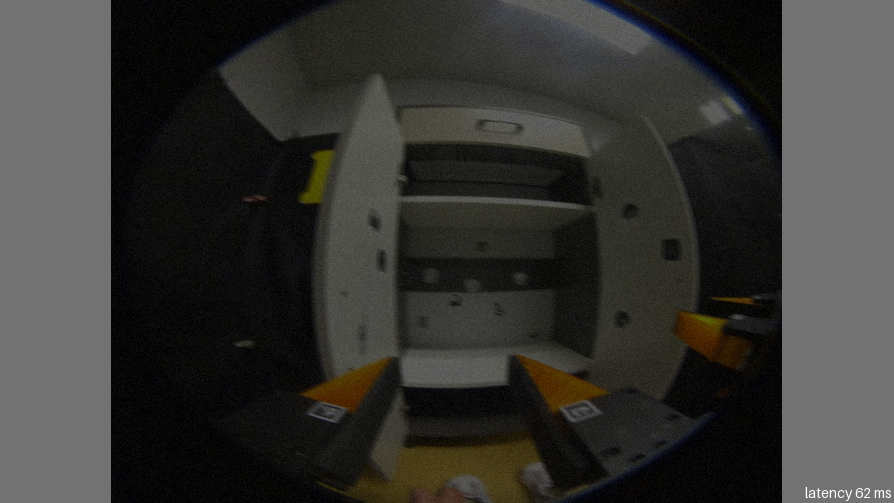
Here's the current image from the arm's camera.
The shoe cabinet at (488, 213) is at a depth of five hundred sixty-two millimetres.
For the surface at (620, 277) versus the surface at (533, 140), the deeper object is the surface at (533, 140).
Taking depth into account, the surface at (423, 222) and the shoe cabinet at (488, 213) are two hundred five millimetres apart.
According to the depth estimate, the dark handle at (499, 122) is four hundred ninety-six millimetres from the camera.
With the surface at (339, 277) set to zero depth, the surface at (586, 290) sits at two hundred ninety-seven millimetres.
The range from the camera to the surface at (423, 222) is six hundred sixty-seven millimetres.
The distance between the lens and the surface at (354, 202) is two hundred forty-six millimetres.
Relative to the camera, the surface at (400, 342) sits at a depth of five hundred sixty millimetres.
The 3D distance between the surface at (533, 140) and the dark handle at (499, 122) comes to one hundred five millimetres.
